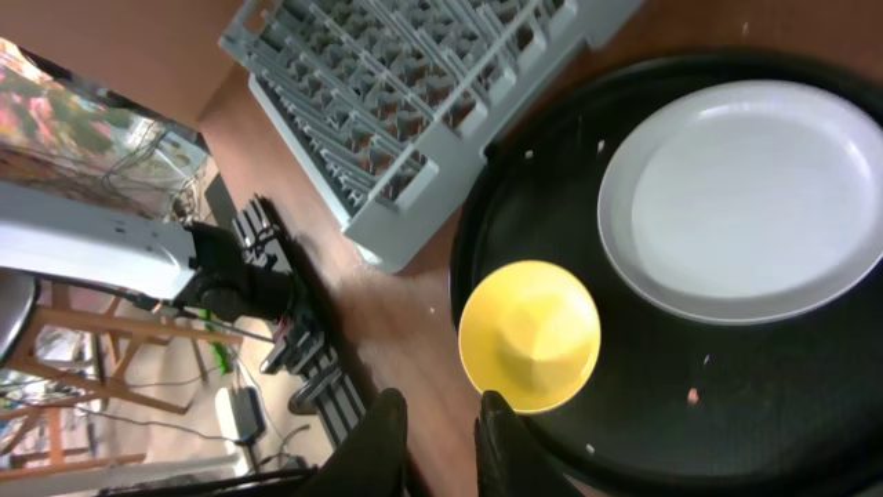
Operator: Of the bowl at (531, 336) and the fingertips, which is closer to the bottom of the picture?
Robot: the fingertips
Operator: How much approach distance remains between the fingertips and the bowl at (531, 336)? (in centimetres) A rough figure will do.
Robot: 26cm
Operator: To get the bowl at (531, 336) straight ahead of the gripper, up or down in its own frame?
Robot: down
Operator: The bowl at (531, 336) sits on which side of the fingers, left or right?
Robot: right
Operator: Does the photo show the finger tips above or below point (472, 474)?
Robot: above
